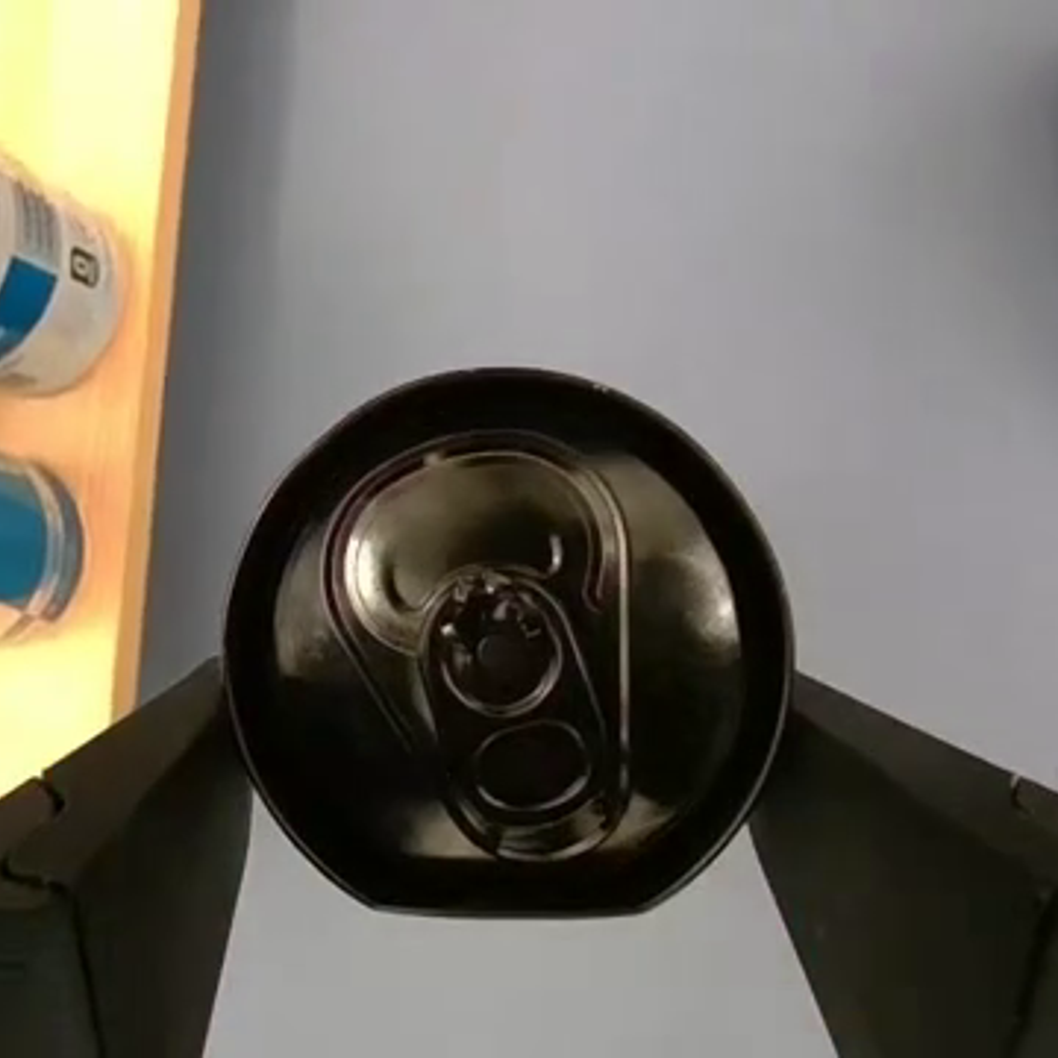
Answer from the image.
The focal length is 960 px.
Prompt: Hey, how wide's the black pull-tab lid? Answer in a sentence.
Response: A gripper closing on the black pull-tab lid needs an opening of about 53 mm.

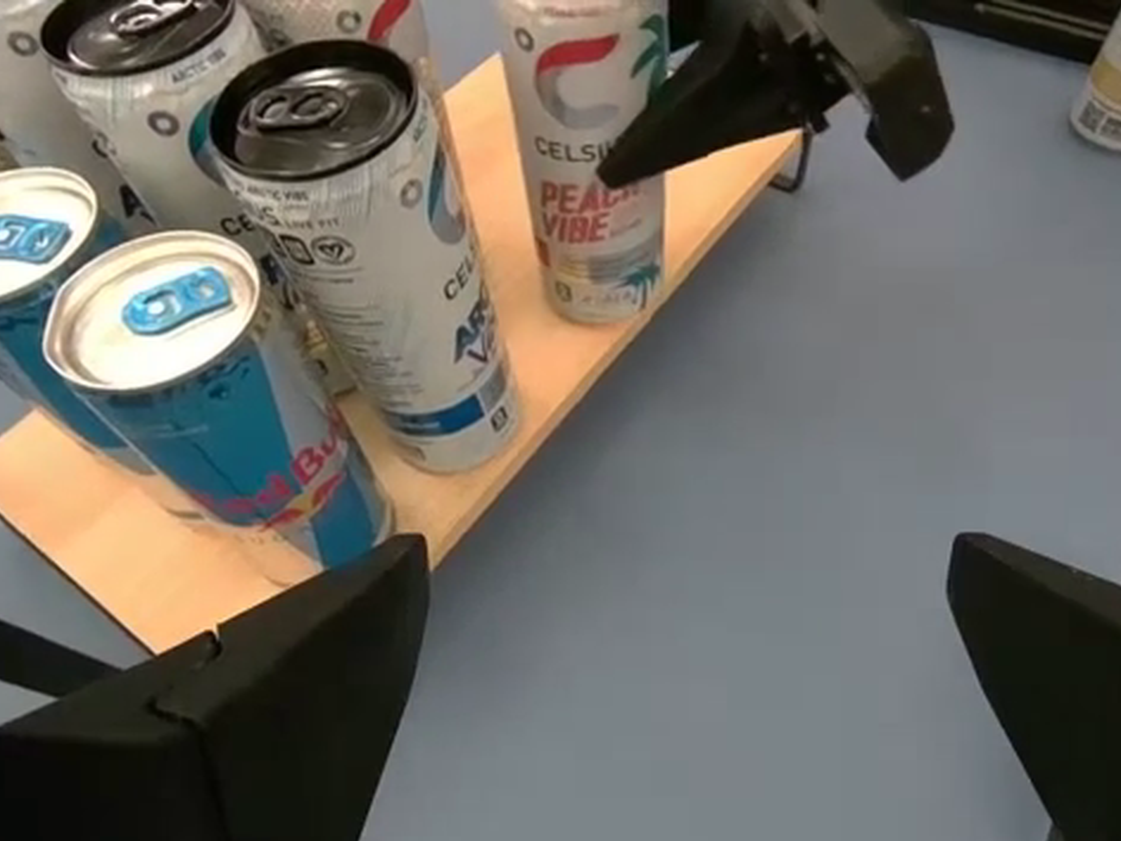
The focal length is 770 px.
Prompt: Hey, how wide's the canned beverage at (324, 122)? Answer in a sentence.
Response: A gripper closing on the canned beverage at (324, 122) needs an opening of about 49 mm.

